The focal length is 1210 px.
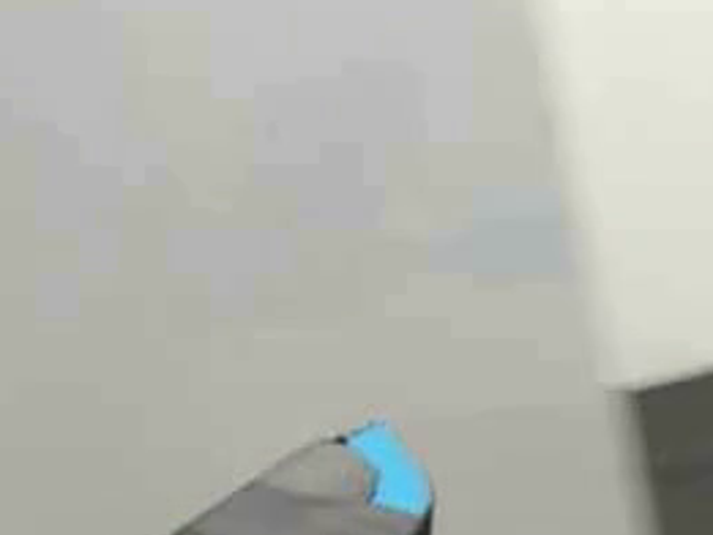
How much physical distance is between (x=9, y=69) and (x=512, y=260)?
0.16 m

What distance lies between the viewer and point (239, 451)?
311 millimetres

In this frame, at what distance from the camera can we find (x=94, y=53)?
0.29 m

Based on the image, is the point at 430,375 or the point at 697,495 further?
the point at 697,495

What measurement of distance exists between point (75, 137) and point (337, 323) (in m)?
0.09

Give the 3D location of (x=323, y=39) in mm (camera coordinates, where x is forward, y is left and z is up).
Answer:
(331, 9, 61)

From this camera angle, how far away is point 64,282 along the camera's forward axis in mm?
285

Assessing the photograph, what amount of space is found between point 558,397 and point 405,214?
0.254 feet

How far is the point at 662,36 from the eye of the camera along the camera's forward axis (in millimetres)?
1333

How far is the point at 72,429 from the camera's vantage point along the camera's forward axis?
0.933ft

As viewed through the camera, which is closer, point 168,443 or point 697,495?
point 168,443

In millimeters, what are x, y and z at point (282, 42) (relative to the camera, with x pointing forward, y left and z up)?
(323, 20, 59)

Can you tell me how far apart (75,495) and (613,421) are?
17.9 cm

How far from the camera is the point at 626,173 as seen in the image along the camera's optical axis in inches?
52.38

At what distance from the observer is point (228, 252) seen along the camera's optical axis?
1.021 ft

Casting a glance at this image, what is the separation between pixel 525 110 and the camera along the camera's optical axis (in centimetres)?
37.4

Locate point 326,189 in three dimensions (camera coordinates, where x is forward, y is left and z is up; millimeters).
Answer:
(330, 8, 21)

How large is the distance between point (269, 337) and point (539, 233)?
0.328 ft

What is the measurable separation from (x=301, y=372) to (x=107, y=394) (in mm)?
57

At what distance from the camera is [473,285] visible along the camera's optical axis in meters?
0.36

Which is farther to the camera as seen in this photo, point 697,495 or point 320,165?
point 697,495
